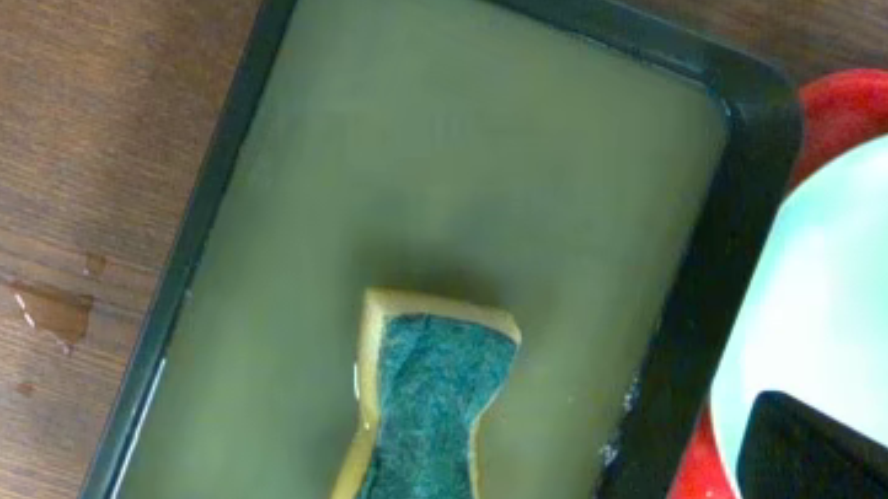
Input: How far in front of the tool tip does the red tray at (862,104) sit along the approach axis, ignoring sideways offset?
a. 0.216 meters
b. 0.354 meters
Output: a. 0.216 meters
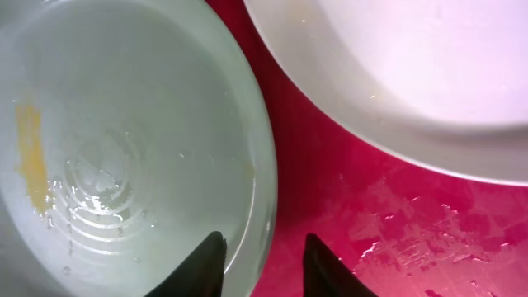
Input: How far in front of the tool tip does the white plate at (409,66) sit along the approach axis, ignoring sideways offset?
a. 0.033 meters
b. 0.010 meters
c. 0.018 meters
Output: a. 0.033 meters
